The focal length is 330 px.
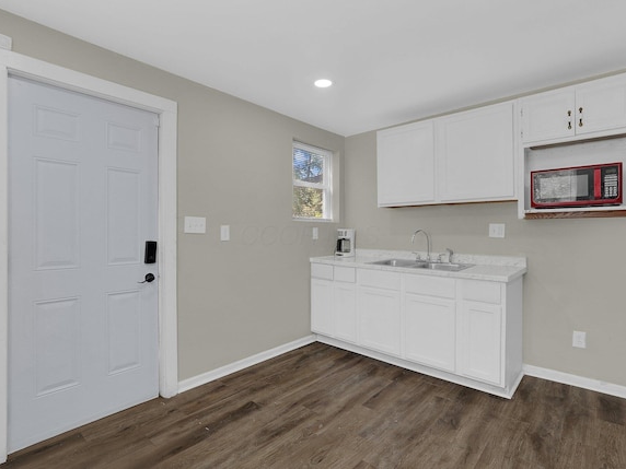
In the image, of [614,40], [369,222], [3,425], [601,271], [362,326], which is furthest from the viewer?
[369,222]

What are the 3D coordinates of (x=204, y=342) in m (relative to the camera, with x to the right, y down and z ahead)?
(-0.89, 0.89, 2.73)

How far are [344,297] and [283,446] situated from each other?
1650mm

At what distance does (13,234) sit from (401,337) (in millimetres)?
2861

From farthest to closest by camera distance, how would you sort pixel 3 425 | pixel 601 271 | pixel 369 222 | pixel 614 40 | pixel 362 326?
pixel 369 222, pixel 362 326, pixel 601 271, pixel 614 40, pixel 3 425

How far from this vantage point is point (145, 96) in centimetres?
237

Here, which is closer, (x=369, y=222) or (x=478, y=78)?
(x=478, y=78)

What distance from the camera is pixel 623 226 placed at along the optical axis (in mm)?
2490

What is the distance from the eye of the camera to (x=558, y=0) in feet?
5.78

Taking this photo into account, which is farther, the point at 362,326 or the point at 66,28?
the point at 362,326

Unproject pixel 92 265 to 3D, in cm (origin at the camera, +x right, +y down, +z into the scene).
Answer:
(-144, 20, 217)

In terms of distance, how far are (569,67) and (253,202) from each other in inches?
106

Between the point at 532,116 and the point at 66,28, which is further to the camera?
the point at 532,116

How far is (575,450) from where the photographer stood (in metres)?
1.90

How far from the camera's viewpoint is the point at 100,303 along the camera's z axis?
2210mm

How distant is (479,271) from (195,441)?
2326 mm

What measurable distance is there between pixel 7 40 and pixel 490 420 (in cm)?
367

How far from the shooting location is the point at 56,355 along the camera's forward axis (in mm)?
2033

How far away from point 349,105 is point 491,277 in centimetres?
195

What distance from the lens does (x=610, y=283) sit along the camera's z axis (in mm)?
2543

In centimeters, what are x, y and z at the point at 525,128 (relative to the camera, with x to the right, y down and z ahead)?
(166, -83, 262)

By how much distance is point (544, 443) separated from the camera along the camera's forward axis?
6.47 ft

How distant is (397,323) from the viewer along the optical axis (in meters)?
3.01
